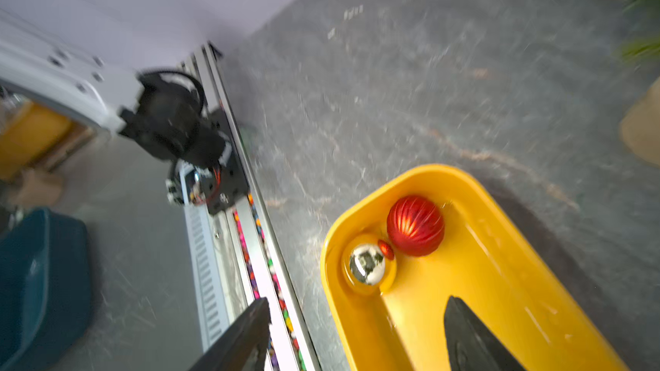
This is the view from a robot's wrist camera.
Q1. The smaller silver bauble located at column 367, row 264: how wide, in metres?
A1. Roughly 0.036 metres.

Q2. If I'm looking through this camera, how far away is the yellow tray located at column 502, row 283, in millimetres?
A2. It's roughly 247 millimetres from the lens.

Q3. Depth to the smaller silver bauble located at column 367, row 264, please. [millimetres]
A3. 249 millimetres from the camera.

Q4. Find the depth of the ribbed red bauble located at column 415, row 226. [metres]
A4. Around 0.243 metres.

